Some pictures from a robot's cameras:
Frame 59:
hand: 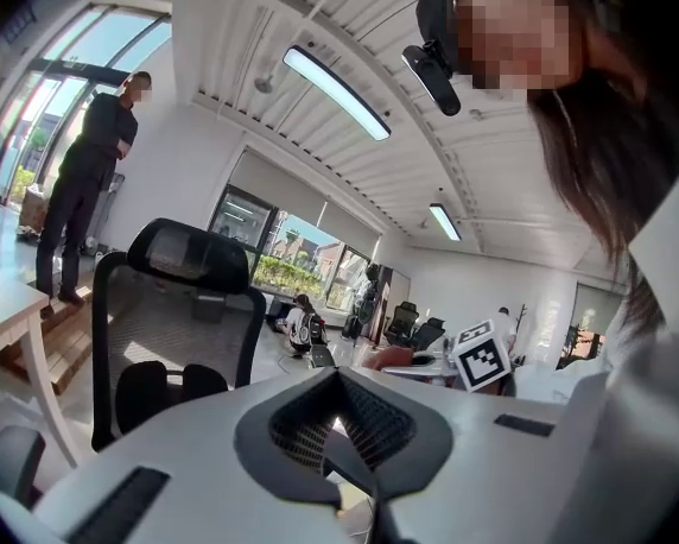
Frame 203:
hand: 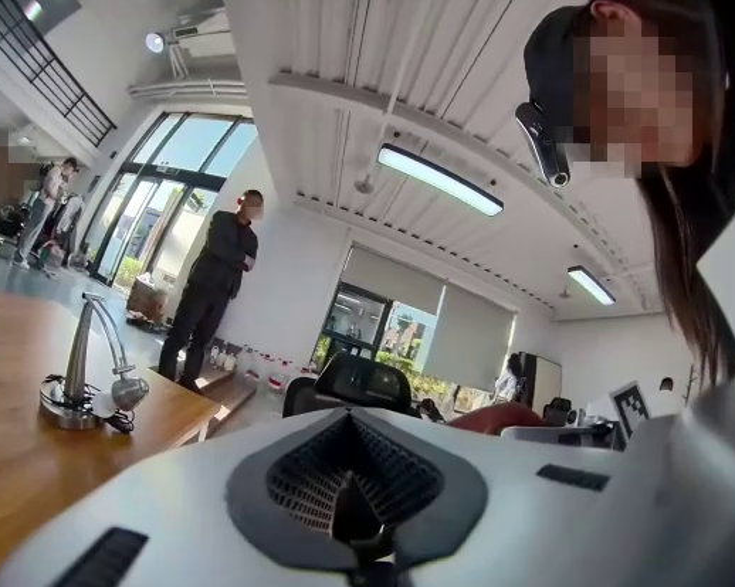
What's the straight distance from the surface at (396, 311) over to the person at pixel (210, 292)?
286 centimeters.
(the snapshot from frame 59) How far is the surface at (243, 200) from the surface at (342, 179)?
191 centimeters.
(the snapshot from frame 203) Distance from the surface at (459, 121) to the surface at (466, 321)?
324 centimeters.
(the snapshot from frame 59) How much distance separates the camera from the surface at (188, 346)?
41 centimeters.
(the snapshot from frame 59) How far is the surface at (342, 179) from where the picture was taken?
339 centimeters.
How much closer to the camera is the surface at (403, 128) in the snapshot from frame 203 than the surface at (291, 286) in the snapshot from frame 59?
204 centimeters.
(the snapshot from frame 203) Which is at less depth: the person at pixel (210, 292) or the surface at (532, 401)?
The person at pixel (210, 292).
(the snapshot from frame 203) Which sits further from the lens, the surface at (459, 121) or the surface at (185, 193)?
The surface at (185, 193).
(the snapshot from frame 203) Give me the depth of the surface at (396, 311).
366 centimeters.
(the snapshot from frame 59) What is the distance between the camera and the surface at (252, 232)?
295 centimeters.
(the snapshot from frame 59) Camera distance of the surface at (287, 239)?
334 centimeters.
